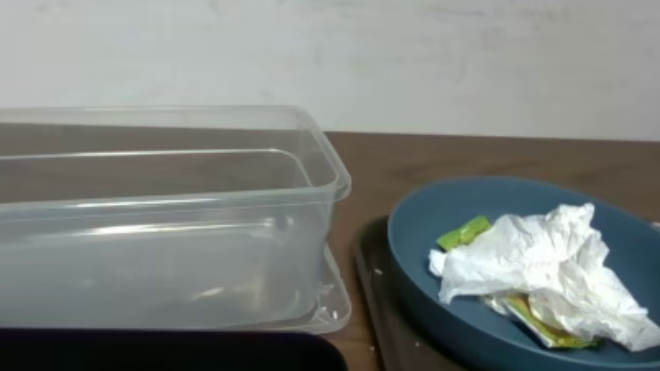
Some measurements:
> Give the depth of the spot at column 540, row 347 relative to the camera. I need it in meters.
Roughly 0.331 m
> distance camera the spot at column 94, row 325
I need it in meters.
Roughly 0.295 m
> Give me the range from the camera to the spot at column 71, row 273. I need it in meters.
Roughly 0.277 m
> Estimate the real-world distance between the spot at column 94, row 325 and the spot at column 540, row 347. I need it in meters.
Roughly 0.270 m
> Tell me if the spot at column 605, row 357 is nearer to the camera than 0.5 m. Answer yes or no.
Yes
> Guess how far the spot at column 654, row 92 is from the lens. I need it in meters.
Roughly 0.645 m
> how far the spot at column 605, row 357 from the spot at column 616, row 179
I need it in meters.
Roughly 0.299 m
